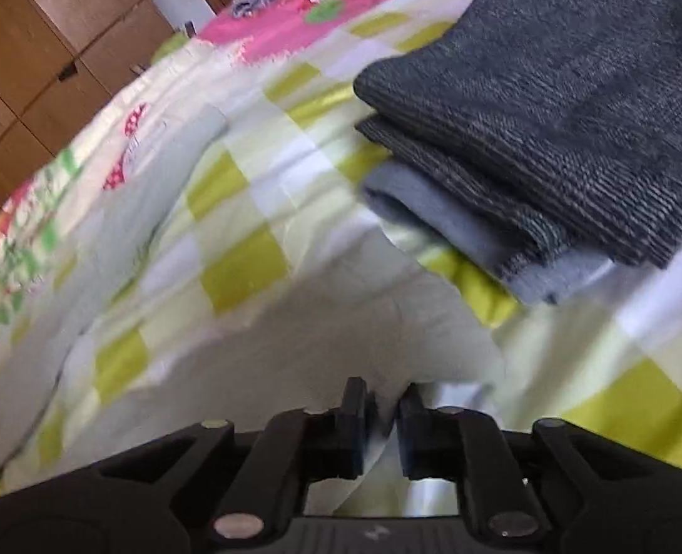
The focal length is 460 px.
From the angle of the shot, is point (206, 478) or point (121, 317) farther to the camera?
point (121, 317)

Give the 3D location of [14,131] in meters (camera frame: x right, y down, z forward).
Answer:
(-1.548, -0.673, 1.721)

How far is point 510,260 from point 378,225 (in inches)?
3.26

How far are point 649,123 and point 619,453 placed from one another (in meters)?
0.139

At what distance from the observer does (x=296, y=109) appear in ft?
1.131

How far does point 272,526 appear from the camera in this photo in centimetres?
5.7

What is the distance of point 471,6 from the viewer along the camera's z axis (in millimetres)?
243

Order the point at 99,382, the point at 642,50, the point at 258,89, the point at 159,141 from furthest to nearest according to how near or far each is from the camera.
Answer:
the point at 159,141 > the point at 258,89 > the point at 99,382 > the point at 642,50

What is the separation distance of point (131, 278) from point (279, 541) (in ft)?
1.111

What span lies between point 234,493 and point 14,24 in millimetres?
2314

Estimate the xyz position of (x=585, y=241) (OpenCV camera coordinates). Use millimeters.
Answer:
(86, -13, 149)

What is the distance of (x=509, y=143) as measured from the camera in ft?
0.505

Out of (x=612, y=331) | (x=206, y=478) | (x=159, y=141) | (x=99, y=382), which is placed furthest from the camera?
(x=159, y=141)

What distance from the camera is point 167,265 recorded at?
12.63 inches

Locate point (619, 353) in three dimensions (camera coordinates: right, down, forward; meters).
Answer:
(0.093, 0.026, 0.136)

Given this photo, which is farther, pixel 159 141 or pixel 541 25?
pixel 159 141

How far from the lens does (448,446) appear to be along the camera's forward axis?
8.8cm

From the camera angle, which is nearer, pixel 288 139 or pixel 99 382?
pixel 99 382

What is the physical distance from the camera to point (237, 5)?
2.973 feet

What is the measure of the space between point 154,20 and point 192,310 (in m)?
2.053

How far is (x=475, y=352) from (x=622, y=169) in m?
0.077

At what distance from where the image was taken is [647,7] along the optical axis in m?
0.183

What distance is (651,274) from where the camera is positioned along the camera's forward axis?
0.147 m
